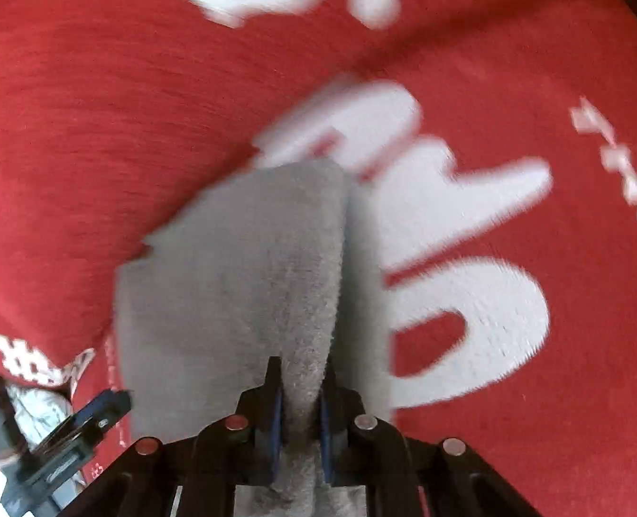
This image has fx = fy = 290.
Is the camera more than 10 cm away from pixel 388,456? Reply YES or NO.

NO.

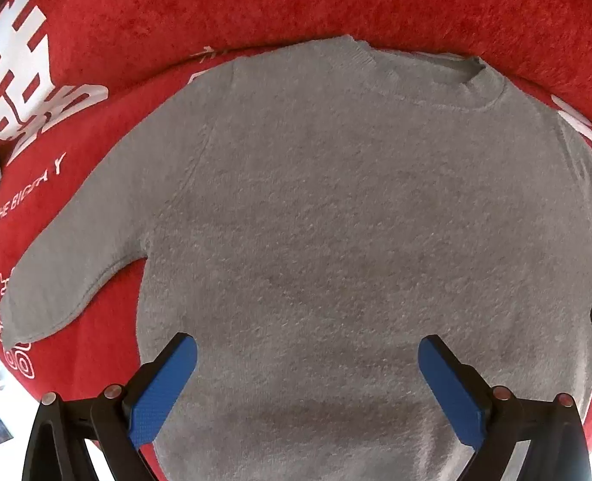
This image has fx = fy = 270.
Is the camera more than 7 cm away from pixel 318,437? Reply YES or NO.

YES.

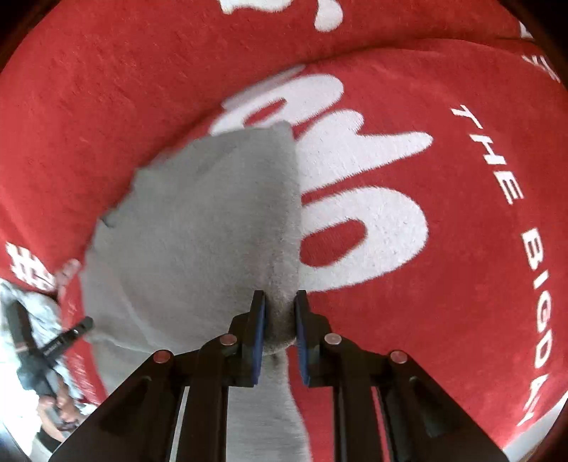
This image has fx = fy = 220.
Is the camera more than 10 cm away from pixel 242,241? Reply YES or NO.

YES.

